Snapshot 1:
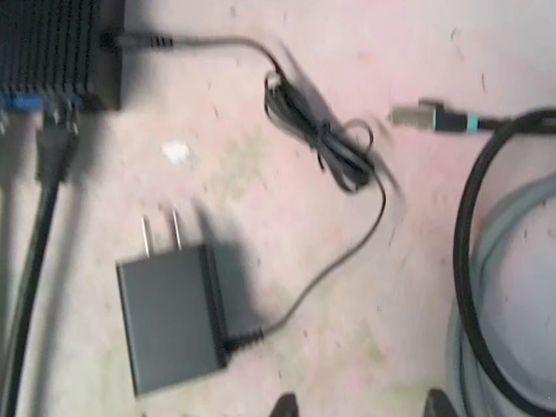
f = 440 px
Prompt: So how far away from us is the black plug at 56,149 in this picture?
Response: 20.4 centimeters

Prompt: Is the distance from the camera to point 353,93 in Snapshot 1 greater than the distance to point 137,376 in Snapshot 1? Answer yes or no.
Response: yes

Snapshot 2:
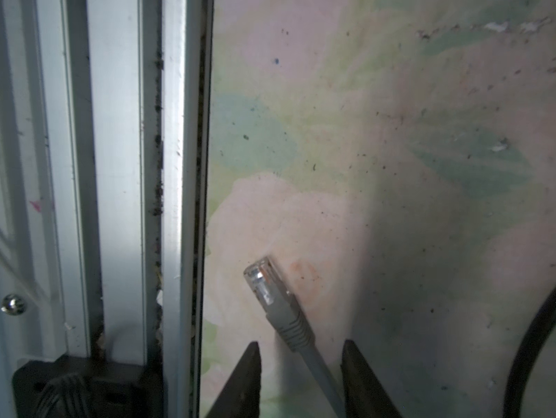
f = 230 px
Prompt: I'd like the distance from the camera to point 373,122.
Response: 9.5 centimeters

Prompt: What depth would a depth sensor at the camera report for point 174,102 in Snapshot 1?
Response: 22.5 centimeters

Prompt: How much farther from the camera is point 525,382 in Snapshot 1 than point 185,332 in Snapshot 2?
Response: 9.0 centimeters

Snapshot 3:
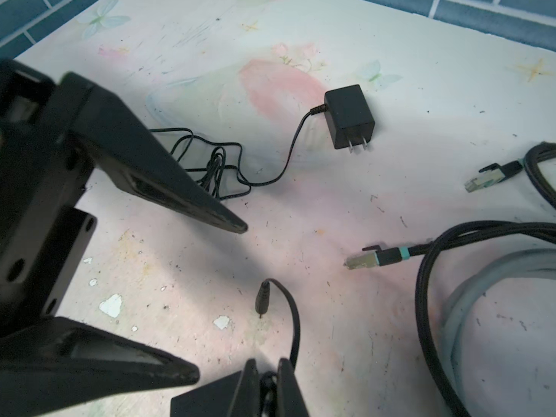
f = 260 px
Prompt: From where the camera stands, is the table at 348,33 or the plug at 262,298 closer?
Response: the plug

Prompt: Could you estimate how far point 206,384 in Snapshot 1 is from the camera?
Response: 21.1 centimeters

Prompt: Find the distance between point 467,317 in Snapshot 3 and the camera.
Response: 18.3 centimeters

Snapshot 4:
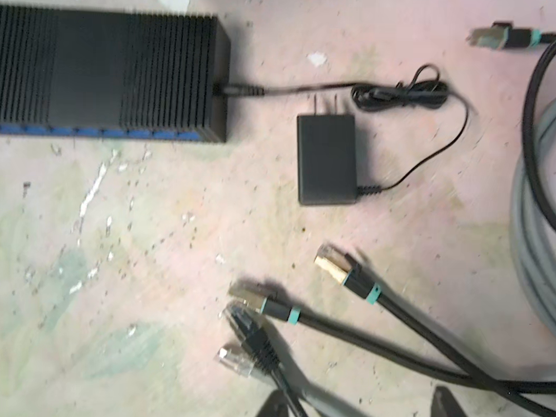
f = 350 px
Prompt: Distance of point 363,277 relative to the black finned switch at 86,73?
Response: 19.4 centimeters

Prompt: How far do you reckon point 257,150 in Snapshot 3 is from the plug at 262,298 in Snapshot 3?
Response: 14.4 centimeters

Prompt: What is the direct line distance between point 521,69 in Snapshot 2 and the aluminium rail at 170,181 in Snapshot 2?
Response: 14.8 centimeters

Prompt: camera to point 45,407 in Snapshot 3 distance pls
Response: 7.3 centimeters

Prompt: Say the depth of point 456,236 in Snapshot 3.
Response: 18.2 centimeters

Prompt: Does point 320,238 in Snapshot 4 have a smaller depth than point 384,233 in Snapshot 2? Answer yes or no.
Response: no

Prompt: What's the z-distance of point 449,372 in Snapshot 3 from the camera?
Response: 15.2 centimeters

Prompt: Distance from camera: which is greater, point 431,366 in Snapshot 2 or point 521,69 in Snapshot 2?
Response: point 431,366 in Snapshot 2

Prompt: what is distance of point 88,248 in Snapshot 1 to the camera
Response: 21.7 centimeters

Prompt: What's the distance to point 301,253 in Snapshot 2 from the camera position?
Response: 10.7 centimeters

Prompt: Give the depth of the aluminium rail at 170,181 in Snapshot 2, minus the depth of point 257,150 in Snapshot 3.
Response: -16.4 centimeters

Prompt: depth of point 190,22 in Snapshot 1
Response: 23.0 centimeters

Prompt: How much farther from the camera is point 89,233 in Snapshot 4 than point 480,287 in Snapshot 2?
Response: 14.7 centimeters

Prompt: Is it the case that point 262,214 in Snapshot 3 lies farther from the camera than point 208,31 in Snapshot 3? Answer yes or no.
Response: no

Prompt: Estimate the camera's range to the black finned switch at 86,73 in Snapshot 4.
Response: 23.0 centimeters

